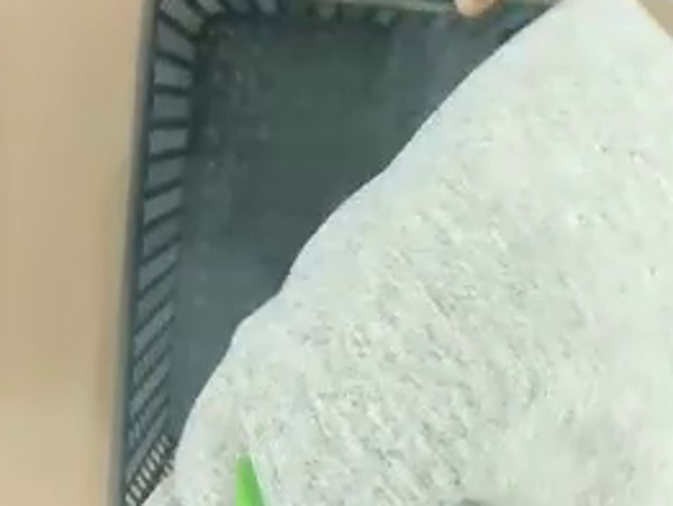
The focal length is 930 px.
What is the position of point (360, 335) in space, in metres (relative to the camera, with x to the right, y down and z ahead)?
(0.003, 0.012, 0.131)

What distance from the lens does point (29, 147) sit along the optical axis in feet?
1.82

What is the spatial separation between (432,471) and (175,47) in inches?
15.44

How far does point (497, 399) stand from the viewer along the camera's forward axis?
0.13m

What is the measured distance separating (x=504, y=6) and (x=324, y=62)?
139mm

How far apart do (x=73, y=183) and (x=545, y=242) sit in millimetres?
466

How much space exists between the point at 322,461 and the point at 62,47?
1.570 feet

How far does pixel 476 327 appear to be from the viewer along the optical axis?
0.13m

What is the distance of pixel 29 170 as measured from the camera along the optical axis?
0.56 meters

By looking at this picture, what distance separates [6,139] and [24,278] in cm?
8.9

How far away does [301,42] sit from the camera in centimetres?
54.5

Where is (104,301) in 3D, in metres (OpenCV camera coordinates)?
(-0.146, 0.031, 0.572)

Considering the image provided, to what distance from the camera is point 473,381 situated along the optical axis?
13.1cm

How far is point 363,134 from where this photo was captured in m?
0.56

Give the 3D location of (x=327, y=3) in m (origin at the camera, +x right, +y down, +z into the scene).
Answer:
(-0.004, -0.133, 0.485)

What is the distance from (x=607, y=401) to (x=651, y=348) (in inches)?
0.46

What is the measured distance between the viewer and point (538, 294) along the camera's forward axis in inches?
5.37

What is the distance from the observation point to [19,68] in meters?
0.55
